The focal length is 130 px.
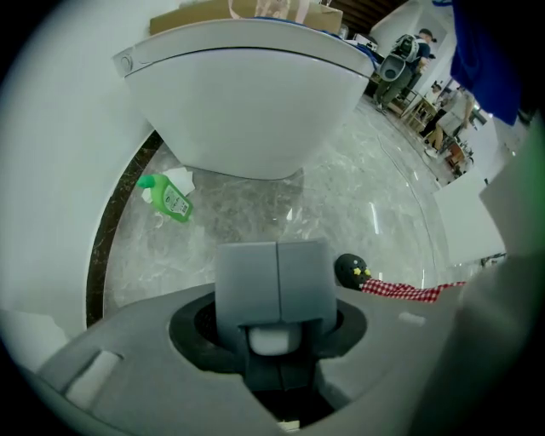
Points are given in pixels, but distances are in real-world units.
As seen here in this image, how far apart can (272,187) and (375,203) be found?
55.4 centimetres

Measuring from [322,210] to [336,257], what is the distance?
0.196 m

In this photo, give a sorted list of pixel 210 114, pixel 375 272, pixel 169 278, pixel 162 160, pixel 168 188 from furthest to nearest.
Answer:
pixel 162 160, pixel 375 272, pixel 169 278, pixel 168 188, pixel 210 114

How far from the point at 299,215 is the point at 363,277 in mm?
311

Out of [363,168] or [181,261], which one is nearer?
[181,261]

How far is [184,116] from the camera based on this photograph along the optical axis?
0.860 feet

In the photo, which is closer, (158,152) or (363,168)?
(158,152)

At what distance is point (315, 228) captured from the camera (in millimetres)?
477

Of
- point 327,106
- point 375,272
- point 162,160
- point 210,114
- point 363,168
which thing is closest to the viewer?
point 327,106

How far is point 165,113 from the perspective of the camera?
0.249 meters

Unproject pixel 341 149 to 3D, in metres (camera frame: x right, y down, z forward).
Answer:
(0.456, -0.412, 0.685)

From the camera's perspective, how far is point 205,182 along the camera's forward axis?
499 millimetres

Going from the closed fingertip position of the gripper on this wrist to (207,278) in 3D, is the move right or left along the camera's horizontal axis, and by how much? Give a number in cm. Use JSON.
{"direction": "left", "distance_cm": 21.0}

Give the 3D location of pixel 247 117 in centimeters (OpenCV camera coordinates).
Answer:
(-5.1, -23.6, 26.5)

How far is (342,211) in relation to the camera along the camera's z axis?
1.705ft

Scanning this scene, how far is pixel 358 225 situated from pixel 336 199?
150 millimetres

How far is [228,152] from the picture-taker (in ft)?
1.289

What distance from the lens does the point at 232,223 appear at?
45.2 cm

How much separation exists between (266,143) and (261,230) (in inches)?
11.22

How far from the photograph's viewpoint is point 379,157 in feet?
2.417

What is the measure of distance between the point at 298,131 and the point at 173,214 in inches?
17.59

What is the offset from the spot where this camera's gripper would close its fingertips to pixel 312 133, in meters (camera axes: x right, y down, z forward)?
(0.112, -0.276, 0.193)

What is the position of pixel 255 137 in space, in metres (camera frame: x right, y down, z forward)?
(-0.038, -0.216, 0.323)

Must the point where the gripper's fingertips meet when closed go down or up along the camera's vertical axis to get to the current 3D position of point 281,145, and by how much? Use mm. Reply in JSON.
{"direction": "up", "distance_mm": 258}

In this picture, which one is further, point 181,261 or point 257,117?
point 181,261

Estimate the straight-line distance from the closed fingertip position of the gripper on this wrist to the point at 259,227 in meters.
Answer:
0.350

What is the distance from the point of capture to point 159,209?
0.304m
